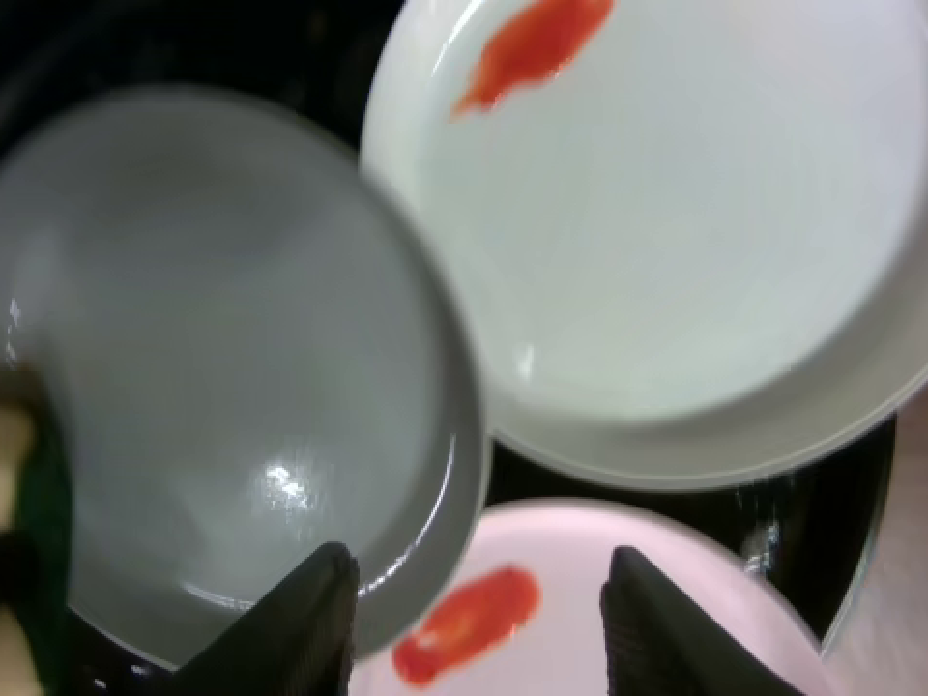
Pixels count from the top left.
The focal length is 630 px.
<question>Tell me the sideways distance I'd have to cover to line up with the plate at pixel <716, 205>. In millimetres, please.</question>
<answer>right by 76 mm</answer>
<question>What distance separates the plate at pixel <716, 205> from the camera, in millimetres?</question>
<answer>198 mm</answer>
<question>up or down in the picture so the gripper points at the plate at pixel <716, 205></question>
<answer>up</answer>
<question>Does the round black tray at pixel <28, 57> appear on the right-hand side relative to the gripper?</question>
<answer>no</answer>
<question>Camera-to-round black tray at pixel <28, 57> range, in millimetres?</question>
<answer>209 mm</answer>
<question>Give the up/down error between the gripper's forward axis and the round black tray at pixel <28, 57>, measured in the wrist camera view. In millimetres, please.</question>
<answer>up by 73 mm</answer>
